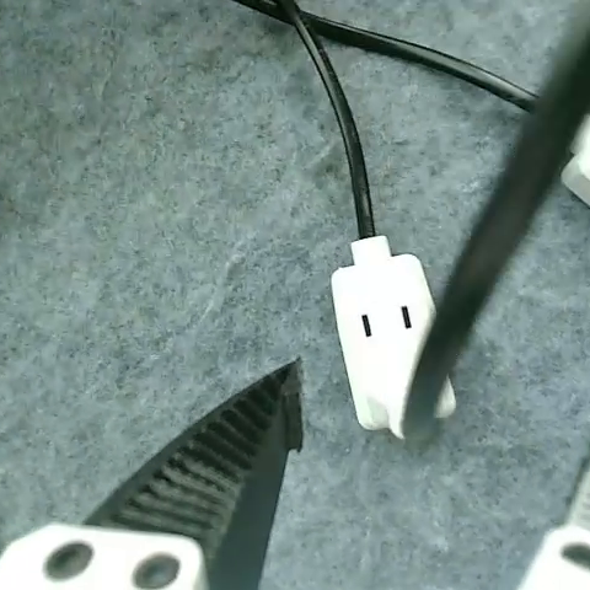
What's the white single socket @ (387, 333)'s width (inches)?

Around 1in.

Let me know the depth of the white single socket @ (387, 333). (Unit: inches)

Around 6in.

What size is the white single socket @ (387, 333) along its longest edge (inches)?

Around 2in.

